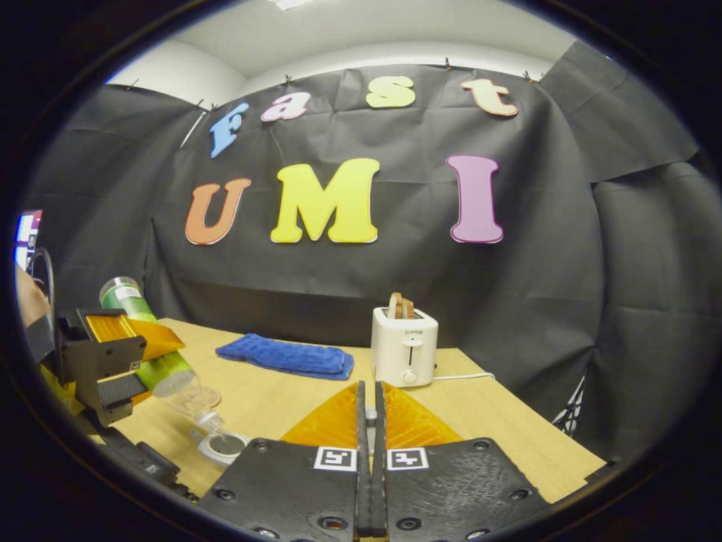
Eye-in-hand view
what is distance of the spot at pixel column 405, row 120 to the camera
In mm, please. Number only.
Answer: 701
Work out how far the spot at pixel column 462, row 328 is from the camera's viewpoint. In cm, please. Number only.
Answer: 64.6
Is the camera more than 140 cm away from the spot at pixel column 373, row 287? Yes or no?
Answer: no
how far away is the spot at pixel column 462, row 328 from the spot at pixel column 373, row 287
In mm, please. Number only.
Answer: 297
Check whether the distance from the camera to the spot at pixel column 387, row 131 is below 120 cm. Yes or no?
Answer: yes
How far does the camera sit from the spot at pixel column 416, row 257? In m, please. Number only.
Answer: 0.643
